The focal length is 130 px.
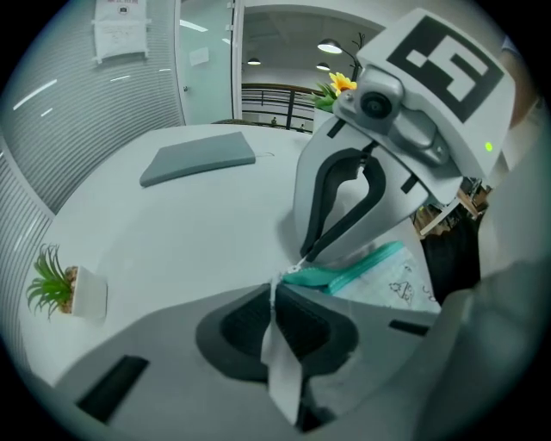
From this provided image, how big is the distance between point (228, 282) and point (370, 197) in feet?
0.44

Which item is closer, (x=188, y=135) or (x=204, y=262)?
(x=204, y=262)

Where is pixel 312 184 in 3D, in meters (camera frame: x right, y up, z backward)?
(0.029, 0.027, -0.094)

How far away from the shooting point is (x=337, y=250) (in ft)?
0.30

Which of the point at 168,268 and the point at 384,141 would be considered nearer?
the point at 384,141

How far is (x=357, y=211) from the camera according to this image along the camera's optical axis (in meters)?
0.08

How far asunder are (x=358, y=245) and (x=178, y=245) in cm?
17.0

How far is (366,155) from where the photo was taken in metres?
0.07

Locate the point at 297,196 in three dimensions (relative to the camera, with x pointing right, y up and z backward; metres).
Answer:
(0.018, 0.019, -0.103)

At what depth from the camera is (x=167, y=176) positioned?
181 mm

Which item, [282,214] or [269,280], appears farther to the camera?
[282,214]

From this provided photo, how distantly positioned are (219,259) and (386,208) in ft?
0.48

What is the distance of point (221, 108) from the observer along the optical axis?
147.7 centimetres

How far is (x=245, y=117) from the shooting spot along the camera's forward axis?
2.23 m

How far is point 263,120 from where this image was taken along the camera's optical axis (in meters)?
2.31

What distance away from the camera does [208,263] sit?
116 millimetres

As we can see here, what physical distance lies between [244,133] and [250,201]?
11.26 inches
